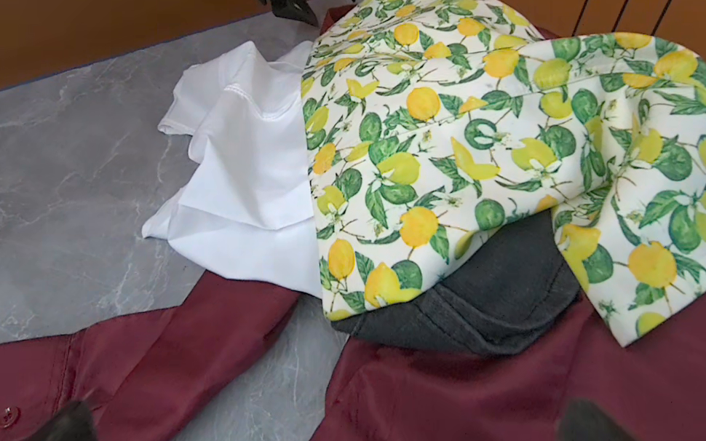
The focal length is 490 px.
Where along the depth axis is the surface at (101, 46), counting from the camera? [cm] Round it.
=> 58 cm.
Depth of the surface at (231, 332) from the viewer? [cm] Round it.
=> 31 cm.
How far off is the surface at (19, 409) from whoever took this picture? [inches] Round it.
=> 12 in.
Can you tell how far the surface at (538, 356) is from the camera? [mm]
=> 275 mm.
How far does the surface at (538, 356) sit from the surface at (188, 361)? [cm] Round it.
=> 20 cm.
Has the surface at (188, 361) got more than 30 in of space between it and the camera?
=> No.
